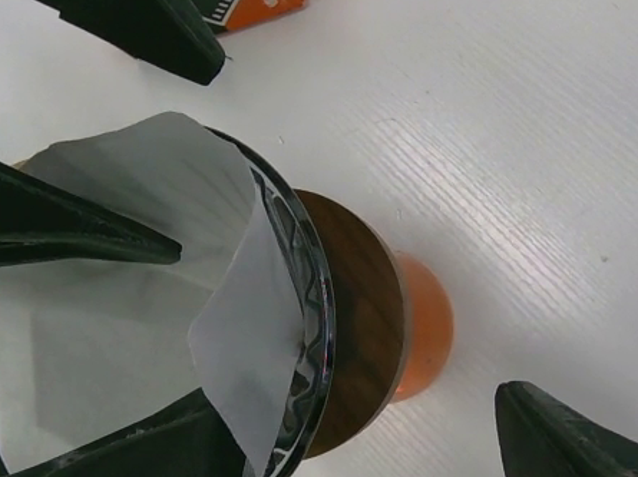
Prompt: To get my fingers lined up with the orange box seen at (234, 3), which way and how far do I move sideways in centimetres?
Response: left: 9.1

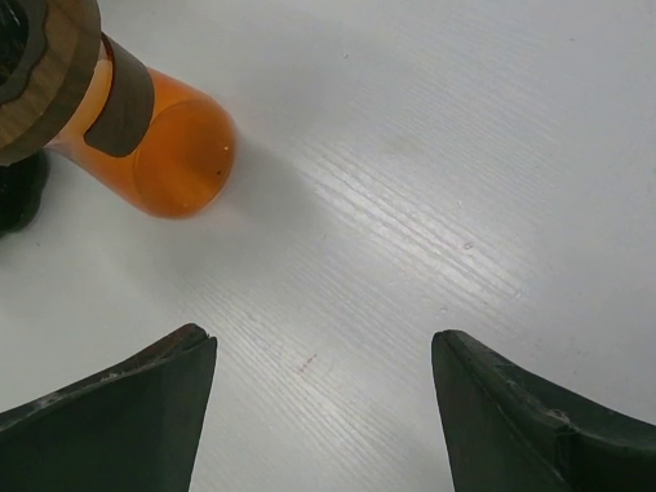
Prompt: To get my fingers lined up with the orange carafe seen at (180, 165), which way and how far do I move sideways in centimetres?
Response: left: 8.7

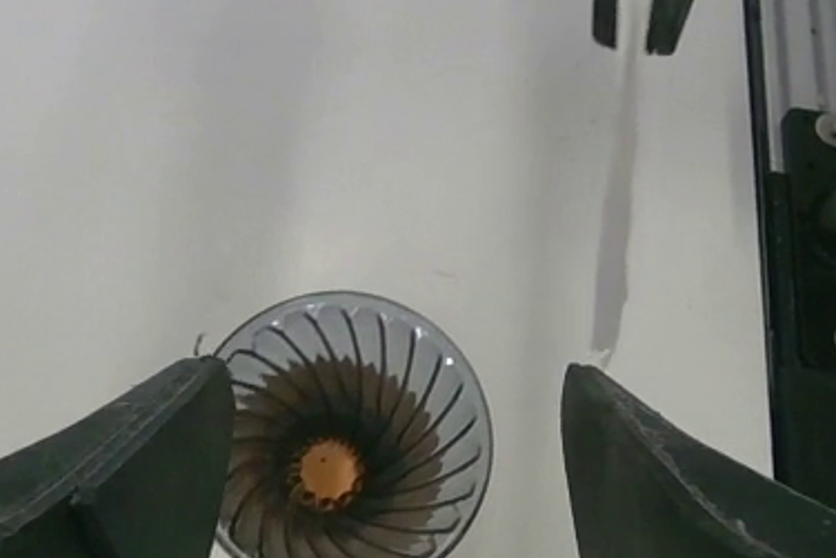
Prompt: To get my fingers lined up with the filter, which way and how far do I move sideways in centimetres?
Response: left: 2.1

